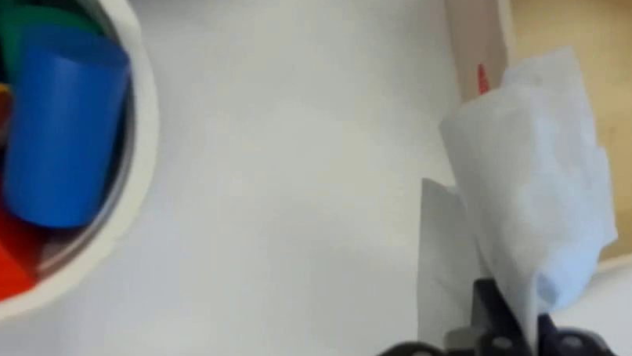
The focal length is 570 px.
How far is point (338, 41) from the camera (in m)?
0.255
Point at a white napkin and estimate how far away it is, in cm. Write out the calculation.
Location: (526, 155)
Edges: (467, 223), (610, 179)
Apparent size = √((610 − 467)² + (223 − 179)²) = 150 px
True size ≈ 3.8 cm
Depth = focal length × true size / apparent size = 570 × 3.8 / 150 = 14.4 cm
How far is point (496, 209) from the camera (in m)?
0.143
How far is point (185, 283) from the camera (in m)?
0.269
